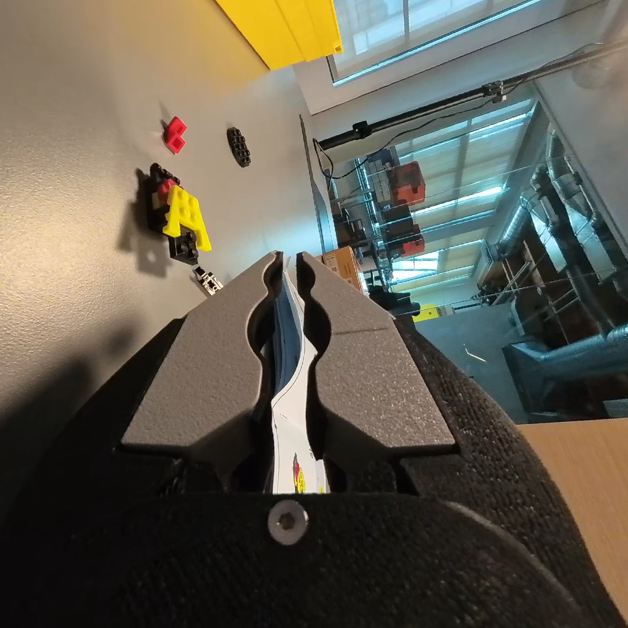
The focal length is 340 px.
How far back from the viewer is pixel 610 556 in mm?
398

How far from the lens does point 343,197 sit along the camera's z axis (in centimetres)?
409.5

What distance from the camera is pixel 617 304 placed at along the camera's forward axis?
376.9 cm

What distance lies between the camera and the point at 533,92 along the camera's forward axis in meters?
3.059

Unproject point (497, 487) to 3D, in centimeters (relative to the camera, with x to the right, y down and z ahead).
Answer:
(3.1, 2.9, 6.3)

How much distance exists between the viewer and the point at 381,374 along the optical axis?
82 millimetres

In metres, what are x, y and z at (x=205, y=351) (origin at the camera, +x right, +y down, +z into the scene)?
(-0.028, 0.009, 0.085)

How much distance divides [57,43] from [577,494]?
0.577 meters

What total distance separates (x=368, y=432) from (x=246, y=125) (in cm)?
31.8

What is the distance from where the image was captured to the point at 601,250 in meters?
3.281

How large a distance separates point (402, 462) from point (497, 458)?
0.017 metres

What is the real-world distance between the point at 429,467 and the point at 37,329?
103mm

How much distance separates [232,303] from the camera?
10.1 centimetres

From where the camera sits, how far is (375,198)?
3684mm

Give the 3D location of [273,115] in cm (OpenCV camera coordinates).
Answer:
(-5.4, -25.8, 41.9)

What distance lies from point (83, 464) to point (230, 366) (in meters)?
0.033

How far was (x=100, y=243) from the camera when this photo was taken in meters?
0.116

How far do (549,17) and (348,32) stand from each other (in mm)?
1709
